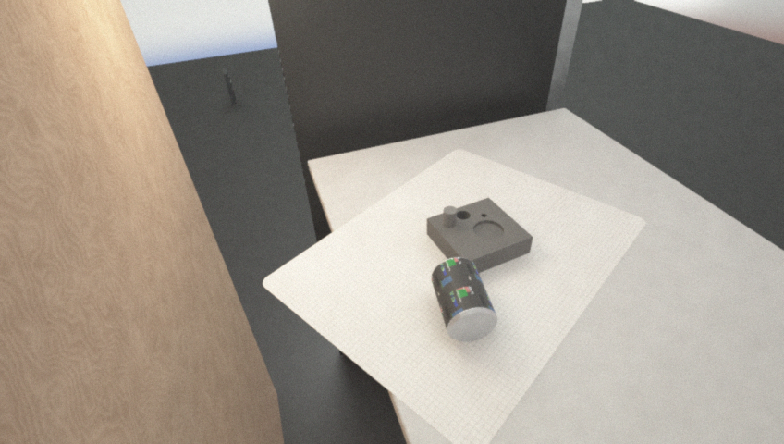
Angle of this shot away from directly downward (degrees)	51
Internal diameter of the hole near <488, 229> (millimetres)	53
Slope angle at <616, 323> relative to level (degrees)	0
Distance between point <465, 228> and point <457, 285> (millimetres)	174
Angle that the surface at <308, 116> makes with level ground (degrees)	90
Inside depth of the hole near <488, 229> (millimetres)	7
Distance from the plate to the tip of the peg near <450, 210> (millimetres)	32
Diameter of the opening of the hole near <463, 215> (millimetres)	27
